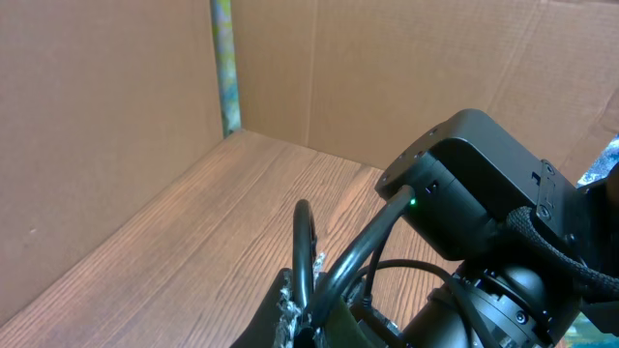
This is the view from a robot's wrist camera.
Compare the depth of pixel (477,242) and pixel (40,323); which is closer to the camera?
pixel (477,242)

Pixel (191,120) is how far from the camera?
73.3 cm

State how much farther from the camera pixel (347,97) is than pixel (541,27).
21.8 cm

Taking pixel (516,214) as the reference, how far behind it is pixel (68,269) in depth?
40.0 cm

